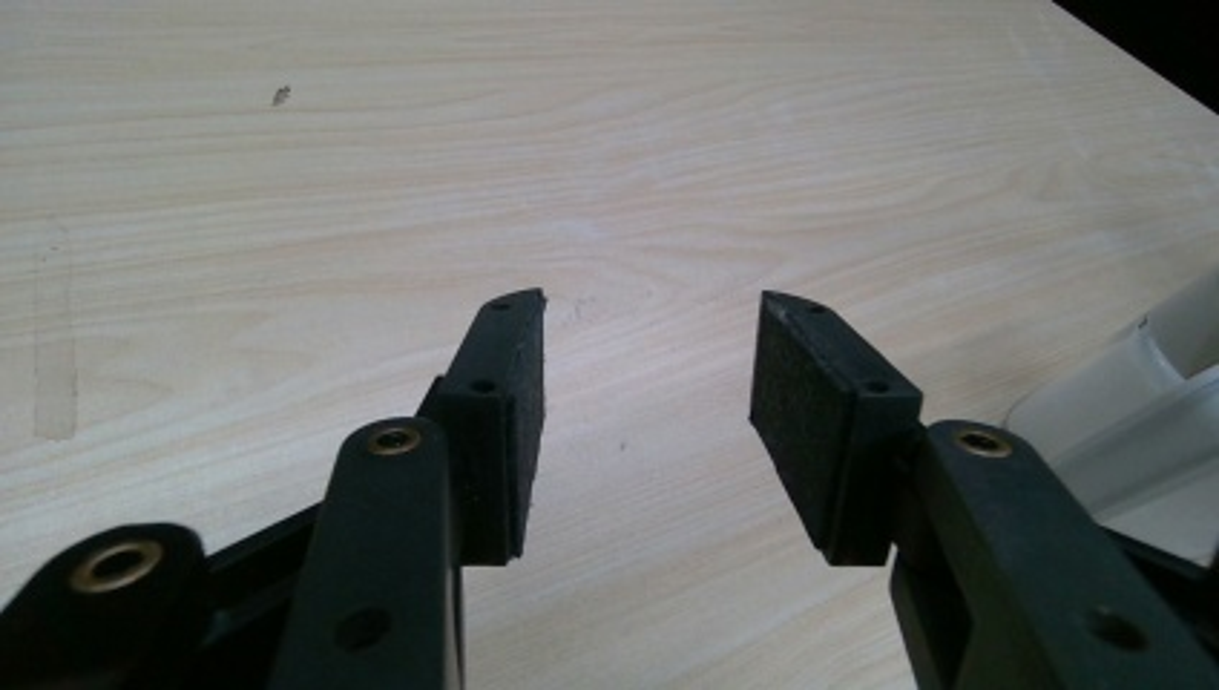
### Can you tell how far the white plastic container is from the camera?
Looks like 17.2 cm.

